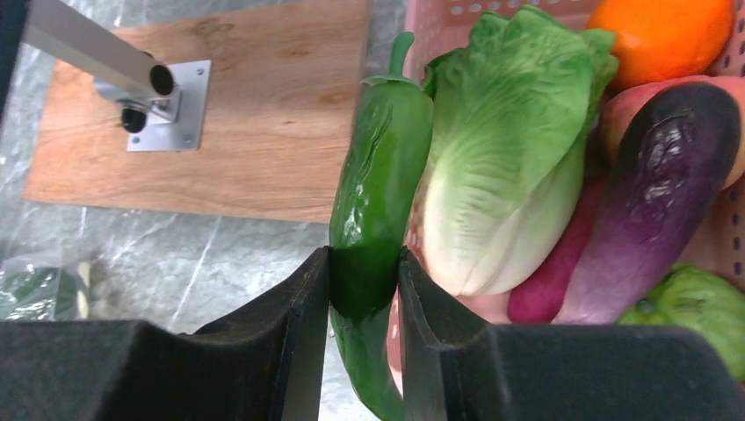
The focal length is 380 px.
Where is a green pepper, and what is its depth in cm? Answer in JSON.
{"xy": [392, 135], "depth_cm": 12.2}
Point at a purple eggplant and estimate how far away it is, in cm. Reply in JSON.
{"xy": [678, 146], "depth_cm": 16.7}
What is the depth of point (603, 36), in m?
0.219
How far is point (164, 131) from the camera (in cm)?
40.8
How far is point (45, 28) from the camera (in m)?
0.258
